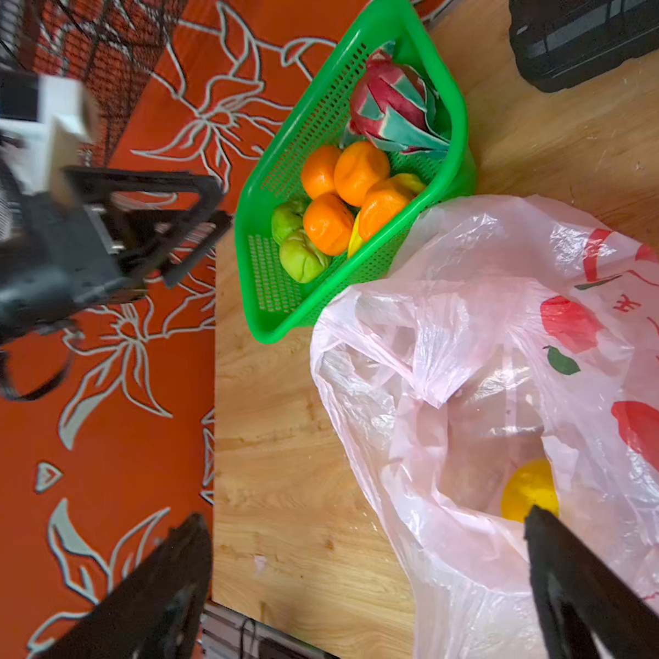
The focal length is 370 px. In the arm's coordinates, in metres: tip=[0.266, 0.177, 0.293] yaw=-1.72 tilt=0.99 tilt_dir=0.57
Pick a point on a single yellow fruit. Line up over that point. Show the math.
Single yellow fruit: at (528, 490)
Where the gripper would land: (582, 456)
Error right in the picture: about -0.047 m
Error up in the picture: about -0.029 m
Picture right, in the arm's axes = (cos(yaw), sin(yaw)) = (cos(-1.72), sin(-1.72)) = (-0.149, -0.989)
Picture up, in the arm's axes = (-sin(yaw), cos(yaw)) = (0.989, -0.149)
Move = error right * picture right + error up * picture up = -0.047 * (-0.149, -0.989) + (-0.029) * (0.989, -0.149) = (-0.022, 0.051) m
New position = tip + move = (0.266, 0.177) + (-0.022, 0.051) = (0.244, 0.228) m
Length of the move = sqrt((-0.022)^2 + 0.051^2) = 0.056 m
Lined up before moving (within 0.02 m)? 0.056 >= 0.02, so no
